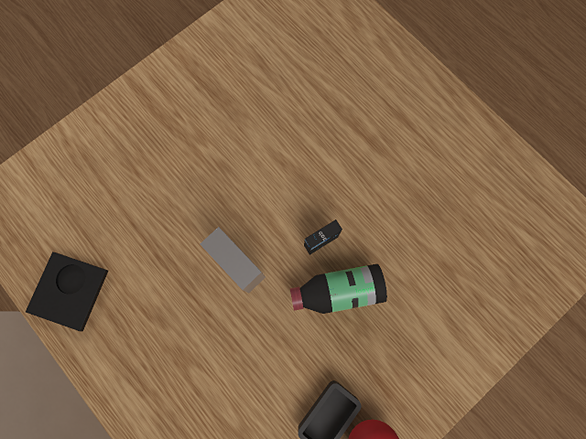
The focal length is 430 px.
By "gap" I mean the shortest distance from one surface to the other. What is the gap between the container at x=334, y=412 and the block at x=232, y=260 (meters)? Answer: 0.16
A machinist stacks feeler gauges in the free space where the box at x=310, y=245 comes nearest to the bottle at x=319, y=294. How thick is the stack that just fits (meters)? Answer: 0.03
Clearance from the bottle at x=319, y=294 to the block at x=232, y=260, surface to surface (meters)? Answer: 0.04
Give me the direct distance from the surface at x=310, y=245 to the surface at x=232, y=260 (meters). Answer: 0.10
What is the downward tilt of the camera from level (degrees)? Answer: 77
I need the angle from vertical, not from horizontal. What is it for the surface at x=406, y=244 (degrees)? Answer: 90
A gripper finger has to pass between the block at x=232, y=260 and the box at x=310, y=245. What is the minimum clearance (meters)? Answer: 0.07
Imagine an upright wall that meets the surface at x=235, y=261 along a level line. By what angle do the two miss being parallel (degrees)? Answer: 90
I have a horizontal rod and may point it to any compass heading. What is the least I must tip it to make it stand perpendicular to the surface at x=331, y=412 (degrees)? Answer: 90
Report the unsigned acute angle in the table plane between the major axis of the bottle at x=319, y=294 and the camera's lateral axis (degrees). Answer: 10
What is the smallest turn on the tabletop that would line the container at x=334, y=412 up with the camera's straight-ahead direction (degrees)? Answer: 39
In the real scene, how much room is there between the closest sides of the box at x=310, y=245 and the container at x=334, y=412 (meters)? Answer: 0.17
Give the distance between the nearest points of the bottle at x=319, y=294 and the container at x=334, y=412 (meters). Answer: 0.09
